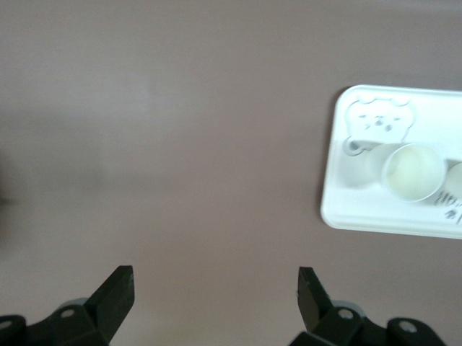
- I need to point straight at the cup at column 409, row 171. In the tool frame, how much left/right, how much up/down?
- right 278 mm, up 47 mm
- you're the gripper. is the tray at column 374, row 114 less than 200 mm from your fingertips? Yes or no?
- no
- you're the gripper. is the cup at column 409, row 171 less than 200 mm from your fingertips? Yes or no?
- no
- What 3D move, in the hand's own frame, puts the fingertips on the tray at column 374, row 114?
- right 220 mm, up 131 mm, forward 264 mm
